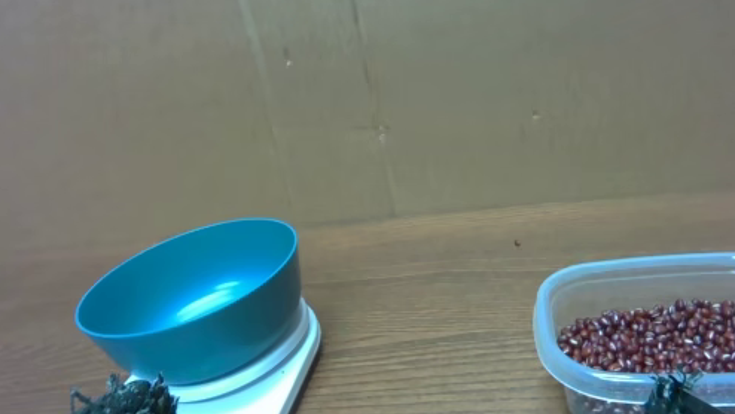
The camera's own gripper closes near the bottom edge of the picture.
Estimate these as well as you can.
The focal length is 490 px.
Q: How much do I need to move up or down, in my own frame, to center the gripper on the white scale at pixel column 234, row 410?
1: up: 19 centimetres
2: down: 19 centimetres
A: 2
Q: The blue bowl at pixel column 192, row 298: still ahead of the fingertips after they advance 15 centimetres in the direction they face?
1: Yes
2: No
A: 1
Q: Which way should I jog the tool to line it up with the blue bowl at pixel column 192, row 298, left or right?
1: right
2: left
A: 2
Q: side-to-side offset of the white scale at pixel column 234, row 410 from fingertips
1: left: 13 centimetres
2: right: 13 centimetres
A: 1
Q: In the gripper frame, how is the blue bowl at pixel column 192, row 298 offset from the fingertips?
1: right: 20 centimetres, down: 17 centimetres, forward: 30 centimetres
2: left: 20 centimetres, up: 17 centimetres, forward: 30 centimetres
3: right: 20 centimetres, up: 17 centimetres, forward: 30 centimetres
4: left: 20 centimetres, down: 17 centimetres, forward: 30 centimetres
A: 4
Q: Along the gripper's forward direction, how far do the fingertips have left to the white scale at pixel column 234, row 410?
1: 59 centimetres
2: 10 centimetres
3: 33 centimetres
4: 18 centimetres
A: 4
